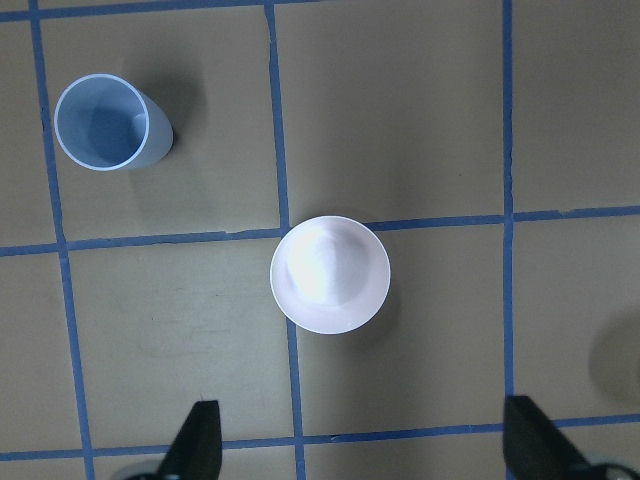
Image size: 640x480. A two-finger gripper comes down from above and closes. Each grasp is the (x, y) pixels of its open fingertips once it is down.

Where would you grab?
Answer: [[102, 175], [126, 76]]

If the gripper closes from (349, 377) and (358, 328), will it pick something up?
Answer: No

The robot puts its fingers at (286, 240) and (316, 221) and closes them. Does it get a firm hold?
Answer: No

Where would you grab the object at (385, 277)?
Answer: [[346, 268], [395, 262]]

